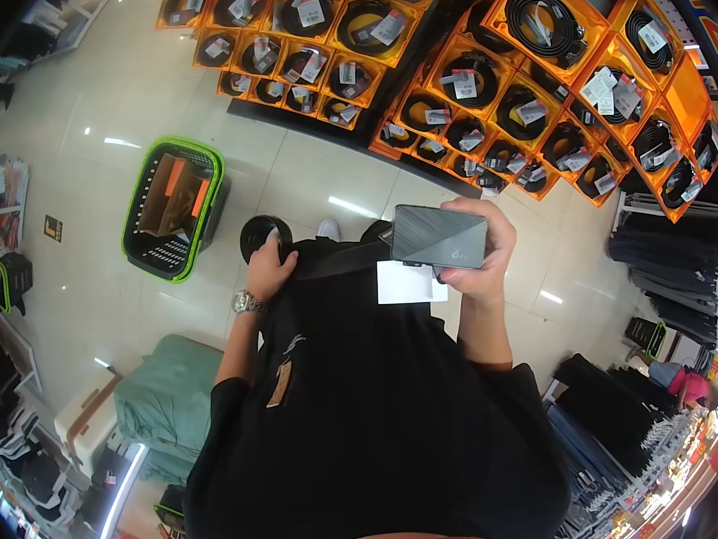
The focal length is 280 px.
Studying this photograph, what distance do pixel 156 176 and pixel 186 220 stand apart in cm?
24.2

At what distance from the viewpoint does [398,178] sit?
1447 millimetres

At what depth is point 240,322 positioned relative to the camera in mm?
441

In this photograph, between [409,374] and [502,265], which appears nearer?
[502,265]

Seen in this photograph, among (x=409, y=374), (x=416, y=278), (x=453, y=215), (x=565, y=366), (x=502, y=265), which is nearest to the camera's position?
(x=453, y=215)

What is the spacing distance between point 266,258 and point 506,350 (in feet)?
1.389

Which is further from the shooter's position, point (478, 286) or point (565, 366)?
point (565, 366)

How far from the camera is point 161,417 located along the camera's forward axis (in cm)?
98.8

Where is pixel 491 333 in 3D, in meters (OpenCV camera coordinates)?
(0.163, 0.078, 0.316)

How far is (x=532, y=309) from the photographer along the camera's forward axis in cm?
171.3

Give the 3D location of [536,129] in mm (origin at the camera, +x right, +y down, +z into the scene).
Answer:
(409, -333, 503)

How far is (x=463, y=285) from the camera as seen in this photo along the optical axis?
0.198 m

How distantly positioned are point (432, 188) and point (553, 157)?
926 mm

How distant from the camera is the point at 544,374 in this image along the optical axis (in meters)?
1.899

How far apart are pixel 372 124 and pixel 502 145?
607 mm

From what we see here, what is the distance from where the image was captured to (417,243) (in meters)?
0.192

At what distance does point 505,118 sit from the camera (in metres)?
0.506

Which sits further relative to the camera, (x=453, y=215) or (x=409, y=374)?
(x=409, y=374)

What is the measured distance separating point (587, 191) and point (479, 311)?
2.069 ft

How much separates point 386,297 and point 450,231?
0.122m

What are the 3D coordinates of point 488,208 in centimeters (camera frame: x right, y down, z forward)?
(9.8, -4.7, 19.7)

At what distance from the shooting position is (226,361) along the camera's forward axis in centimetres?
41.7

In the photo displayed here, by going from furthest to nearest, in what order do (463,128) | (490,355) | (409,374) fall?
(463,128), (409,374), (490,355)
